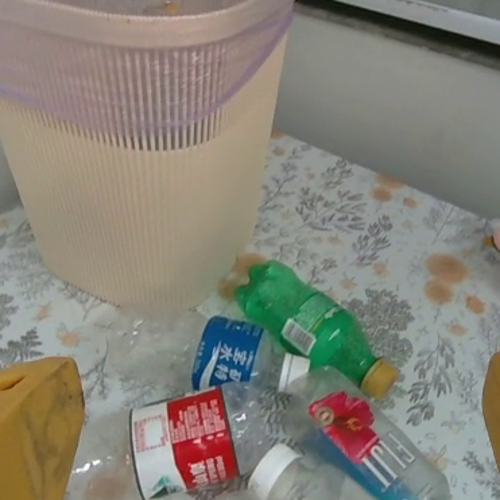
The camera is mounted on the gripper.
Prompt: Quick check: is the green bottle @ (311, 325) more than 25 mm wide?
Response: Yes.

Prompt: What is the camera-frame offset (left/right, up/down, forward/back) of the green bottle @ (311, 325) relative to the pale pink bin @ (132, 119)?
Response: Right: 130 mm, down: 164 mm, forward: 81 mm.

